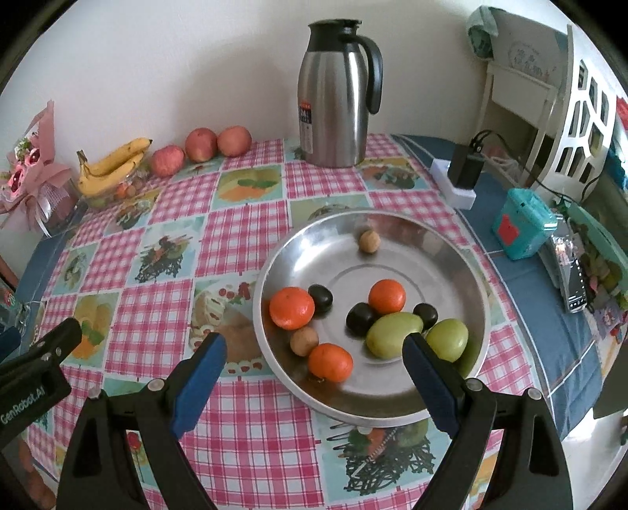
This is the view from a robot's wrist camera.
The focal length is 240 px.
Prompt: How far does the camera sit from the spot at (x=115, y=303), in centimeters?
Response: 24.8 cm

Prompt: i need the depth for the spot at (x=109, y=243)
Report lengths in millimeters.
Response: 320 mm

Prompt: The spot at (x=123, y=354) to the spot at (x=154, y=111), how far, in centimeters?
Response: 51.0 cm

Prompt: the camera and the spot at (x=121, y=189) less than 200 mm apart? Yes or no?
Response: No

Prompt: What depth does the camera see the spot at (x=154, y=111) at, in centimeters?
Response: 37.0 cm

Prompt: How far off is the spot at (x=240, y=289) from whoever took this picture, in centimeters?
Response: 25.9 cm

